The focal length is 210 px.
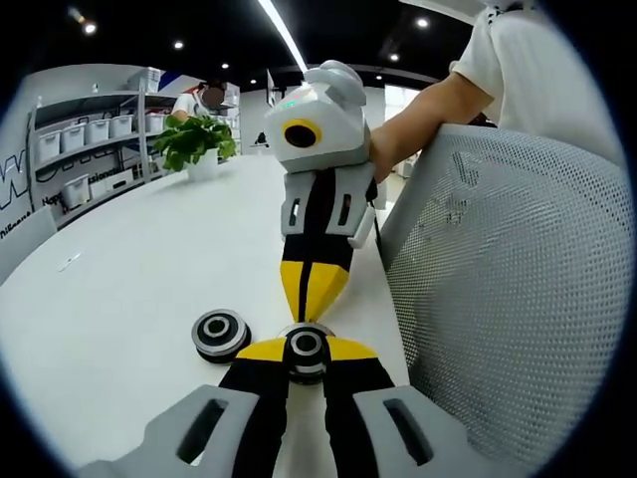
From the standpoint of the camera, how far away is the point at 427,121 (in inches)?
8.60

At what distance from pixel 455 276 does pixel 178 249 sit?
34.3cm

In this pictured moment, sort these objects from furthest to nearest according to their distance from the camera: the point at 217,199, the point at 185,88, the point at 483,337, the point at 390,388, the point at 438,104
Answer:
the point at 185,88, the point at 217,199, the point at 438,104, the point at 483,337, the point at 390,388

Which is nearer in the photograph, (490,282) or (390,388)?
(390,388)

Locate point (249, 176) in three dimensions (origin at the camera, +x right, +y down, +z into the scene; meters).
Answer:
(-0.253, -0.257, 0.755)

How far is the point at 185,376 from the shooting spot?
107 mm

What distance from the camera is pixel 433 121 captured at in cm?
21.9

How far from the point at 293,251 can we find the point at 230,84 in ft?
17.127

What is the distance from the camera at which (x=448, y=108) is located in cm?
21.2

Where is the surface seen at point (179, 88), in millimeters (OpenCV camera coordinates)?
(-2404, -2759, 2372)

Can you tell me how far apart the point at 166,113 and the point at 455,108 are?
3.723 meters

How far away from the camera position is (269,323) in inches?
6.35

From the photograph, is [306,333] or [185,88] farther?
[185,88]

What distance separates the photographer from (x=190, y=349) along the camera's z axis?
12.9 cm

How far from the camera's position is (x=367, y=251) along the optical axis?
0.263 meters

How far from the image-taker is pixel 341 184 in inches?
6.38

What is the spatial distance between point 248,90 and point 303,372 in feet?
19.757

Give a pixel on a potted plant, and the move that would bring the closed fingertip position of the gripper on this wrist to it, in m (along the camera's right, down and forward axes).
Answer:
[194, 143], offset (-0.469, -0.444, 0.536)
